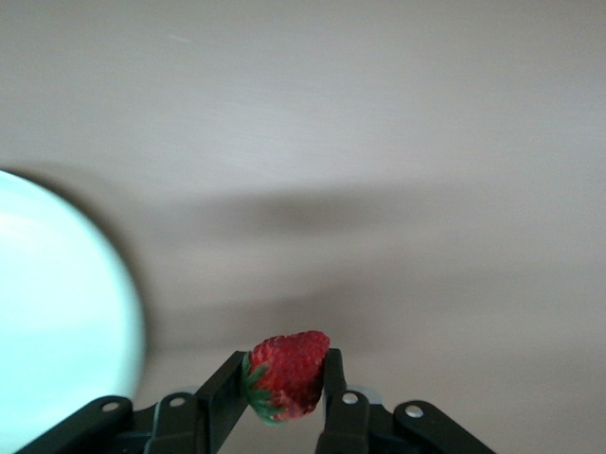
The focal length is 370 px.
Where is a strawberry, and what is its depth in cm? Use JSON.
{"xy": [287, 374], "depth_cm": 13.3}
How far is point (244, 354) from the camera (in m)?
0.151
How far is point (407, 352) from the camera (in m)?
0.257
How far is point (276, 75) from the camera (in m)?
0.227
